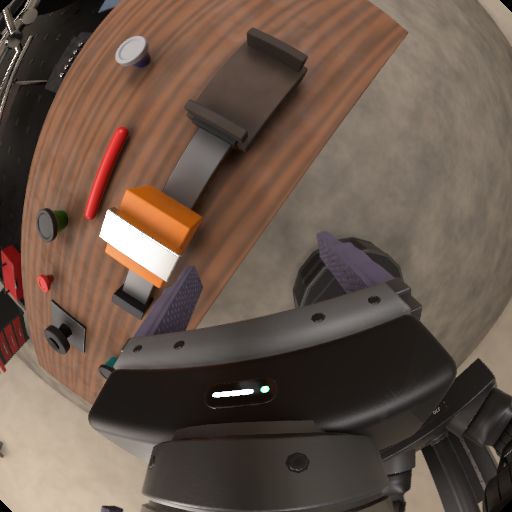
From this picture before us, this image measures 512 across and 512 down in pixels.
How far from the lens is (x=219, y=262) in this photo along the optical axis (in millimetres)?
258

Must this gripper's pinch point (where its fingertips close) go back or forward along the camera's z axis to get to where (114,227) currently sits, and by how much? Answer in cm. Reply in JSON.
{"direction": "back", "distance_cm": 3.2}

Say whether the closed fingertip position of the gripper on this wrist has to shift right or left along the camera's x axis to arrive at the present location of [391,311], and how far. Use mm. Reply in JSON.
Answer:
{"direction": "right", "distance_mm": 41}

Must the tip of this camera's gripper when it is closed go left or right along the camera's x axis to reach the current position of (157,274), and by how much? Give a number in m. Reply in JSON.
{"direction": "left", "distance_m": 0.086}

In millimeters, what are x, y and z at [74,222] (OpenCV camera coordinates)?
(-268, -49, 231)

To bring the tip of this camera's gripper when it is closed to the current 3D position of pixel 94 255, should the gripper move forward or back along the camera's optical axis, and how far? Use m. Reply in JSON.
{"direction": "forward", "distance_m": 0.066}

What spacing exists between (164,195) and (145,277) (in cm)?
8.4

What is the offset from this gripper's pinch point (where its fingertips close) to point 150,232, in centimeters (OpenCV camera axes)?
(-9.0, -2.5, -2.2)

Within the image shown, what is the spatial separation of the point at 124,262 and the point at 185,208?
0.267 ft

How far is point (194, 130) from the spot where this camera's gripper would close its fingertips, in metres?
0.16

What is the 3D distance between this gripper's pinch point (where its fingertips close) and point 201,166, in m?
0.11

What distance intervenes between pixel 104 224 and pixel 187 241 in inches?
3.22

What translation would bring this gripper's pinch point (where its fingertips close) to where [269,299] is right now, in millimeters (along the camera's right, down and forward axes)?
(77, 247, 1030)

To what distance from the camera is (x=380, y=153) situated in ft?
2.98

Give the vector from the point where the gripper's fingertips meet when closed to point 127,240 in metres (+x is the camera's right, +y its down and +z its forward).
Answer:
(-0.110, -0.018, -0.028)

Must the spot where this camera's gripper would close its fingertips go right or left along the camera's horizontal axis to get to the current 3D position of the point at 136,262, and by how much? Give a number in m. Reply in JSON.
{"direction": "left", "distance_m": 0.105}

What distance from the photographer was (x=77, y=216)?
0.750 ft

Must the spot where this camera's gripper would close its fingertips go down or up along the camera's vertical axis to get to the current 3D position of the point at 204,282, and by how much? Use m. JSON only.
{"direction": "down", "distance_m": 0.029}

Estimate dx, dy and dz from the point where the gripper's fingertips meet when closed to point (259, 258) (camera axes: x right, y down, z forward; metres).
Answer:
(0.017, 0.008, 0.935)

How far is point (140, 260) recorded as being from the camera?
16.5 cm
